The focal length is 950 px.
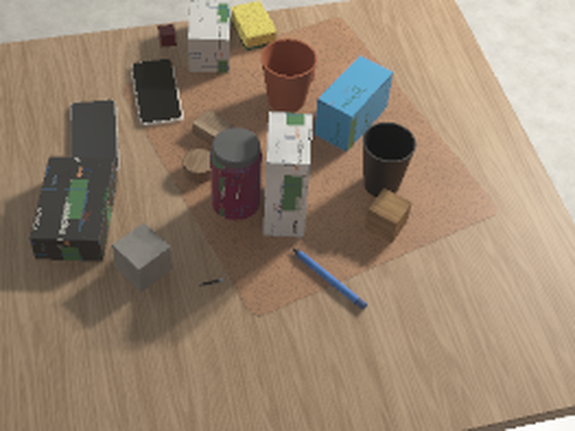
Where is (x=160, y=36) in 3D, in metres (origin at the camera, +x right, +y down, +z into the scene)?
(-0.218, -0.308, 1.619)

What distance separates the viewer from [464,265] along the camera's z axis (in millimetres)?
1388

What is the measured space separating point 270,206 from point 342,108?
215 millimetres

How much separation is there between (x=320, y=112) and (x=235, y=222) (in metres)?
0.224

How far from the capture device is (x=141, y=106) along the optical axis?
154.1 centimetres

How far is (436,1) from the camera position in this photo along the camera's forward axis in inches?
68.84

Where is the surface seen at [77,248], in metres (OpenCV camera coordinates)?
(-0.295, 0.045, 1.340)

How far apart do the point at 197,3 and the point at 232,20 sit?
0.094m

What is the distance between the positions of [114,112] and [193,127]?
0.134 metres

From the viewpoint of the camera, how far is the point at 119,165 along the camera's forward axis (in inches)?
57.78

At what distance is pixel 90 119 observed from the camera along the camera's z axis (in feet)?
4.990

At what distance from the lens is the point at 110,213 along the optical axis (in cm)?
140.6

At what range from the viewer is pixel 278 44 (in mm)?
1529

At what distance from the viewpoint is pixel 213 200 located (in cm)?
140.8

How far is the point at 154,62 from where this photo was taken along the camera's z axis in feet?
5.264

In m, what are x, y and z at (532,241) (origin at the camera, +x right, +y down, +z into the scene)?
(0.366, 0.038, 1.420)
